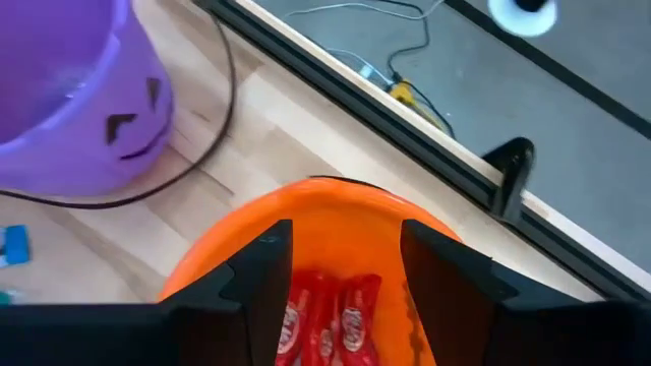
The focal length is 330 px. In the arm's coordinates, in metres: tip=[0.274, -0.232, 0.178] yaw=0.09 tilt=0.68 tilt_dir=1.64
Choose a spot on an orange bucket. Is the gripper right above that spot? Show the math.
Orange bucket: pixel (336, 220)
Going straight down, the gripper lands at: (334, 267)
Gap right in the picture ≈ -0.002 m
Gap up in the picture ≈ 0.021 m
Picture right, in the arm's axes = (cos(yaw), sin(yaw)) = (cos(0.09), sin(0.09)) = (0.996, 0.090)
Picture up, in the arm's axes = (-sin(yaw), cos(yaw)) = (-0.090, 0.996)
Move = gap right × picture right + gap up × picture up = -0.002 × (0.996, 0.090) + 0.021 × (-0.090, 0.996) = (-0.004, 0.021) m
New position = tip + move = (0.274, -0.232) + (-0.004, 0.021) = (0.270, -0.211) m
Distance to move = √((-0.004)² + 0.021²) = 0.021 m
Lined up (within 0.02 m)? 0.021 ≥ 0.02, so no
